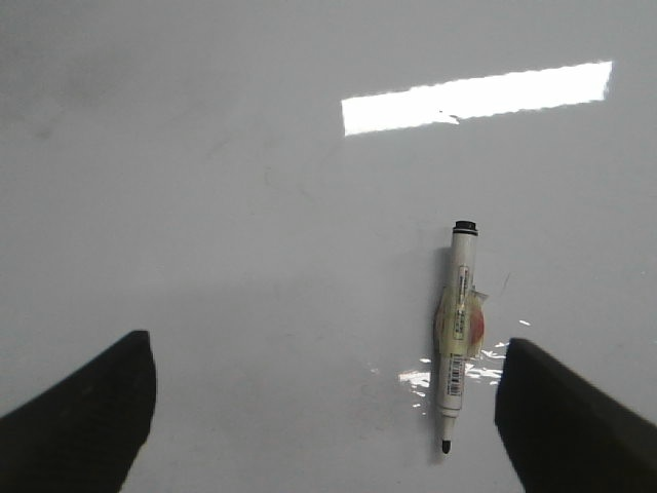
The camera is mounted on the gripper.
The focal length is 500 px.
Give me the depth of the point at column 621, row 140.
Its depth is about 35.2 centimeters.
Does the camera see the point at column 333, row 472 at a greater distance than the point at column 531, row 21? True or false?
False
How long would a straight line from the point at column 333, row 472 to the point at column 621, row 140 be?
Somewhere around 29.3 centimeters.
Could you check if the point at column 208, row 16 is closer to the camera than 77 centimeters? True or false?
True
